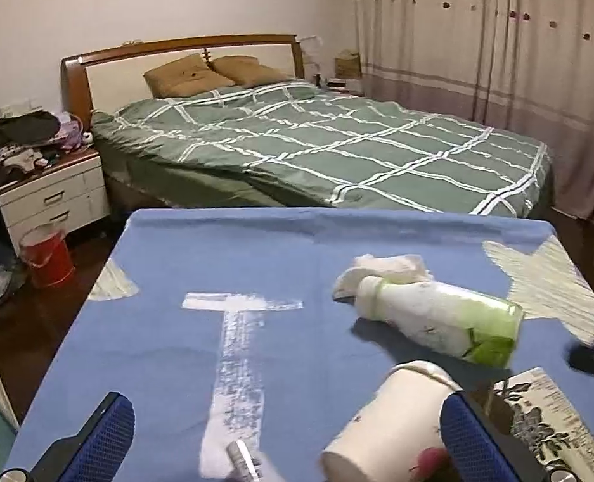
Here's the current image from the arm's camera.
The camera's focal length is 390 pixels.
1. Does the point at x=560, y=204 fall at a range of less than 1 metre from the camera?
No.
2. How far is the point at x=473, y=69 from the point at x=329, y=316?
About 3.13 metres.
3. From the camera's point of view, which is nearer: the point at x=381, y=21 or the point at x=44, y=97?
The point at x=44, y=97.
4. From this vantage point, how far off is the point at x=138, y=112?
About 1.97 metres.
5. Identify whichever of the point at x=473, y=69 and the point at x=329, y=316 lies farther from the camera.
The point at x=473, y=69.
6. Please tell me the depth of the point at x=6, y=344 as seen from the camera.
About 1.28 metres.
